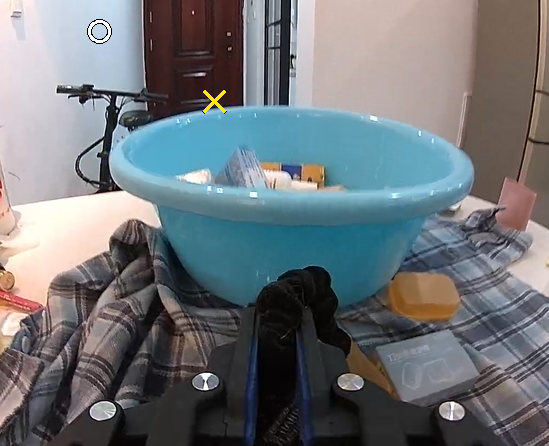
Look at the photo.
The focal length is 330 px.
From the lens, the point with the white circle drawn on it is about 181.1 centimetres away.
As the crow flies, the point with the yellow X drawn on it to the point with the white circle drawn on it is 206.0 centimetres.
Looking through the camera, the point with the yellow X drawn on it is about 380.7 centimetres away.
